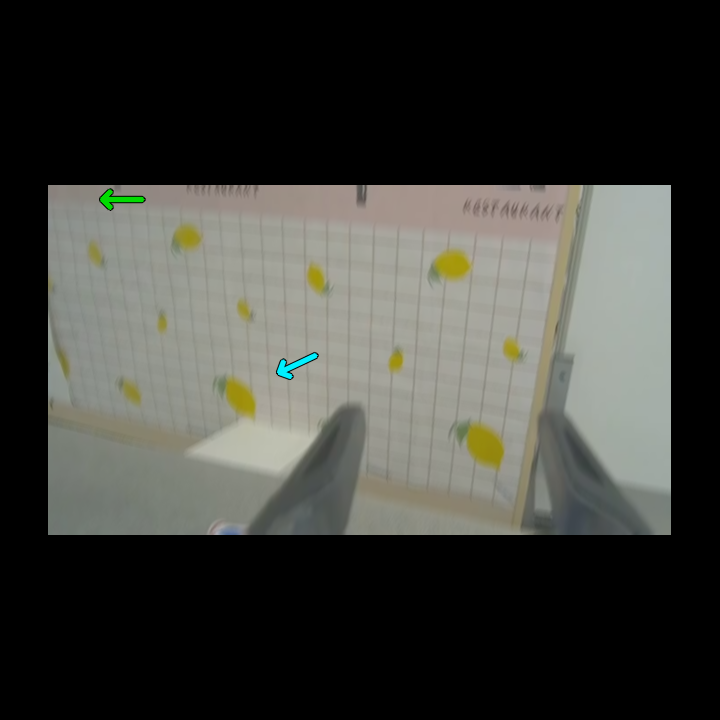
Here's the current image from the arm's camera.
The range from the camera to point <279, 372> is 1048 mm.
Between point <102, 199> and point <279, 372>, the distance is 573 mm.
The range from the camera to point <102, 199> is 1119 mm.
